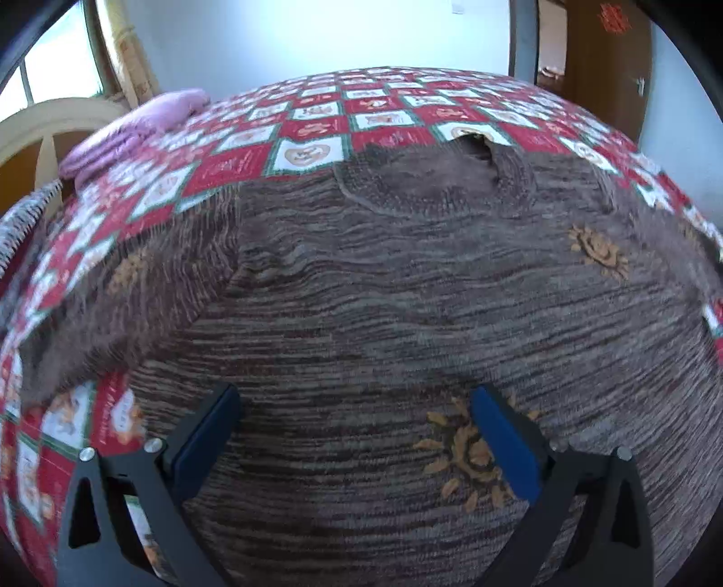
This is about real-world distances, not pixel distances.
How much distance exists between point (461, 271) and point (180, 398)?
0.524ft

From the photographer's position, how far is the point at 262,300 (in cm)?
14.3

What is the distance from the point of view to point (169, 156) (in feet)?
1.241

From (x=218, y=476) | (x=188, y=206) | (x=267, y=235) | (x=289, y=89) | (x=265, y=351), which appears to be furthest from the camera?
(x=289, y=89)

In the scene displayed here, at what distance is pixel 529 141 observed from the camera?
238 millimetres

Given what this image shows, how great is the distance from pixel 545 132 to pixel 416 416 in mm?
423

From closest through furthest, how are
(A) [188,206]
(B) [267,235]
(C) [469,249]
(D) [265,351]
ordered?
(D) [265,351] → (C) [469,249] → (B) [267,235] → (A) [188,206]

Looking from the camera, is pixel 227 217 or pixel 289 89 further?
pixel 289 89

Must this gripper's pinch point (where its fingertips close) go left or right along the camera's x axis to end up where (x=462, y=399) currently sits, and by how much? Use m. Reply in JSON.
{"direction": "right", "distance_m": 0.045}

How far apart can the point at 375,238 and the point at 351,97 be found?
437 millimetres

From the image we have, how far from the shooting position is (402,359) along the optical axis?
118 mm

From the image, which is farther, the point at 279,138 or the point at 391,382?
the point at 279,138

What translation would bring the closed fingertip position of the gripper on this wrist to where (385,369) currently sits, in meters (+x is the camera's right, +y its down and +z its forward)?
(0.014, -0.008, -0.014)

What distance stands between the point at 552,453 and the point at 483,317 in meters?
0.078

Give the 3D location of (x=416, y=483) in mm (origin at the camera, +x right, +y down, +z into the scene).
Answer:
(24, 66, 87)

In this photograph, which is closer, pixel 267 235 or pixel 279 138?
pixel 267 235

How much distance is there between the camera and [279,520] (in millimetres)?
81

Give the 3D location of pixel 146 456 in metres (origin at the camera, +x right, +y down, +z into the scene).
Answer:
(-0.060, 0.043, 0.055)

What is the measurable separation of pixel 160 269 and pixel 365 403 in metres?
0.180

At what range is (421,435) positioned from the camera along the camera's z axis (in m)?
0.098

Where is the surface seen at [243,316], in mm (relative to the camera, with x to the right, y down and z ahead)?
(-58, 4, 138)

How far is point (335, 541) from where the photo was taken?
76 mm

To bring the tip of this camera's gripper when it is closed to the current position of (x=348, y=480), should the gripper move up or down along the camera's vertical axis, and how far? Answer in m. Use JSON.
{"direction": "down", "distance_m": 0.031}

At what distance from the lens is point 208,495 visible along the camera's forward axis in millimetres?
87

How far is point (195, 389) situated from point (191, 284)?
7.5 cm

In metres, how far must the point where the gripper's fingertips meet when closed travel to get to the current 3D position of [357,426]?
0.030

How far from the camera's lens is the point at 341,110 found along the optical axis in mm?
356
